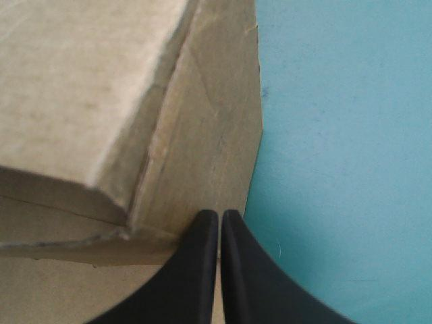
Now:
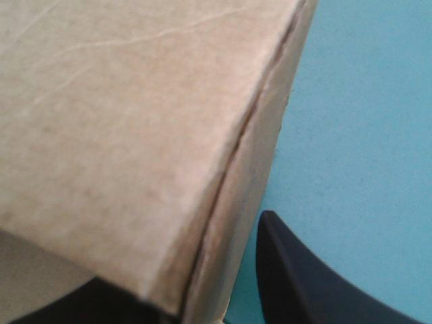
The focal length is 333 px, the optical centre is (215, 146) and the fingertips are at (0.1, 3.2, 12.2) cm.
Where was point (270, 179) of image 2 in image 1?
[265, 117]
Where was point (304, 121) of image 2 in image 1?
[289, 55]
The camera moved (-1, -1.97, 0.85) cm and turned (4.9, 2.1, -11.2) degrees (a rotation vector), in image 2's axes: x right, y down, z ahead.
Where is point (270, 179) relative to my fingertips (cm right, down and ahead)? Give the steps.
In image 1: (265, 117)
Lens distortion: small
Without the rotation = (265, 117) rotated by (-4.9, -2.1, 11.2) degrees = (254, 154)
Parallax in y = 154 − 179 = -25 px
Pixels from centre = 154 − 146 = 8 px
Depth = (focal length × move down − pixels from centre × move ahead) ÷ parallax = (333 × (-1.97) − 8 × 0.85) ÷ (-25) = (-656.01 − 6.8) ÷ (-25) = -662.81 ÷ (-25) = 26.5 cm
Right of the camera = (x − centre x) × depth ÷ focal length = (270 − 215) × 26.5 ÷ 333 = 4.4 cm
Down from the camera = (y − centre y) × depth ÷ focal length = (179 − 146) × 26.5 ÷ 333 = 2.6 cm
From the fingertips = (right, down, depth) − fingertips = (4.4, 2.6, 26.5) − (0.1, 3.2, 12.2) = (4.3, -0.6, 14.3) cm
Between the fingers? no
